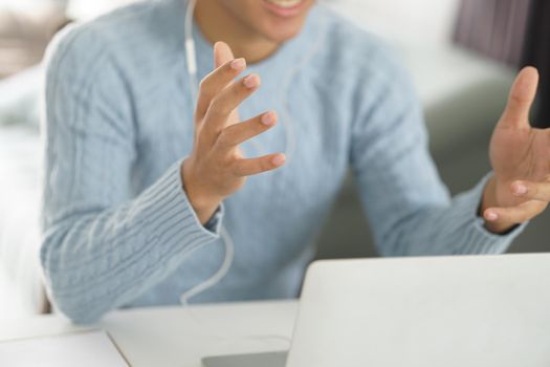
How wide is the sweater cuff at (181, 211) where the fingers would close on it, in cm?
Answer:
7 cm
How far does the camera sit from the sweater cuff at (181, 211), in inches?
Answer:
52 in
